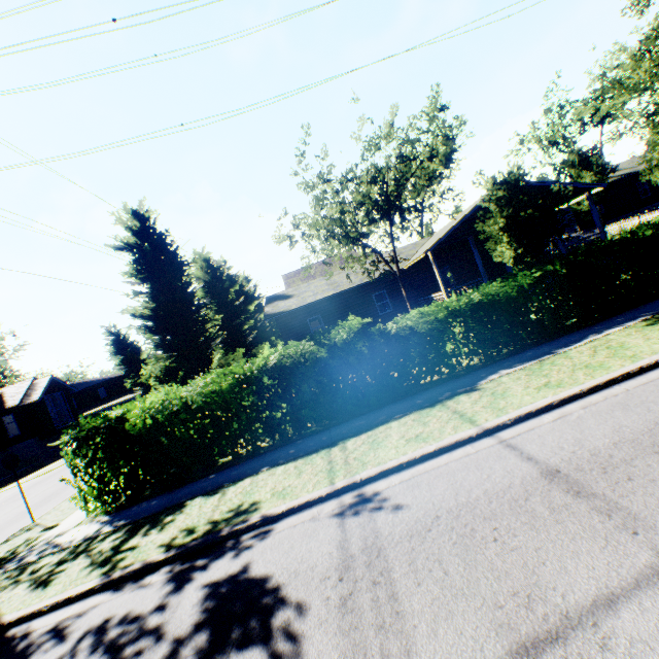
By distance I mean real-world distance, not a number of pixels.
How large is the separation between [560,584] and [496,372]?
233 inches

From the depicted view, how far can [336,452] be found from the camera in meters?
6.88

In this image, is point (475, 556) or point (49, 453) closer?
point (475, 556)

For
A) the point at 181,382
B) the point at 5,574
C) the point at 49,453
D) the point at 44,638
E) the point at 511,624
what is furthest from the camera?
the point at 49,453

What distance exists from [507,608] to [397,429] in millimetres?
4175

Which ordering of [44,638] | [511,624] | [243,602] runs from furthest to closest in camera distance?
1. [44,638]
2. [243,602]
3. [511,624]

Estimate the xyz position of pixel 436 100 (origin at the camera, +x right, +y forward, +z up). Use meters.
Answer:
(3.41, 10.54, 7.33)

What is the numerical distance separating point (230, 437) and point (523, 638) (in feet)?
25.5

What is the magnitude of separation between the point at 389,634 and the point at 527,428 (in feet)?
12.2

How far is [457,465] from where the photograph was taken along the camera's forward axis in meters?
4.95

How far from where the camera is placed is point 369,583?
342cm

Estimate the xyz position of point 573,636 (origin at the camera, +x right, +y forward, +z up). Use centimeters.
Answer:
(171, 231, -216)

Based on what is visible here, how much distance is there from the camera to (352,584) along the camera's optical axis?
3.49 m

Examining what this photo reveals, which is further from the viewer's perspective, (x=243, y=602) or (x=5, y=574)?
(x=5, y=574)

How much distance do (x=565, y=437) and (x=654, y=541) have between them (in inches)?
78.8

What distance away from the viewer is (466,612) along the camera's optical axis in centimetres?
275

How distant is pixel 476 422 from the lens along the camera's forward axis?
5.84 m

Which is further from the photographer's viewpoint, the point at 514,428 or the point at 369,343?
the point at 369,343

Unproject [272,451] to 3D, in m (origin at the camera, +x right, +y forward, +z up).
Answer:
(-1.48, 8.54, -3.16)

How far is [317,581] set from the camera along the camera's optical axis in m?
3.72

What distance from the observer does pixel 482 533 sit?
3504 mm

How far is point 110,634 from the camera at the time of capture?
4.13 m

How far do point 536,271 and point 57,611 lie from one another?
41.8 ft
